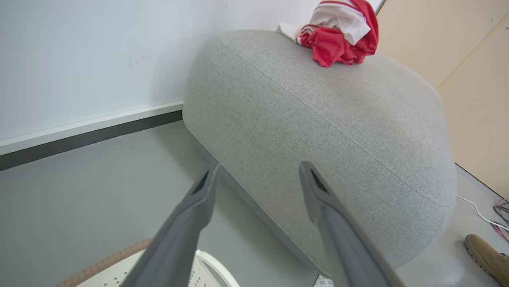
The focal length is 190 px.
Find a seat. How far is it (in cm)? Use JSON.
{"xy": [318, 119], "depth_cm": 29.6}
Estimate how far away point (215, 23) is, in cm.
52.6
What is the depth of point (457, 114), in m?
1.027
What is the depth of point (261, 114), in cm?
33.2
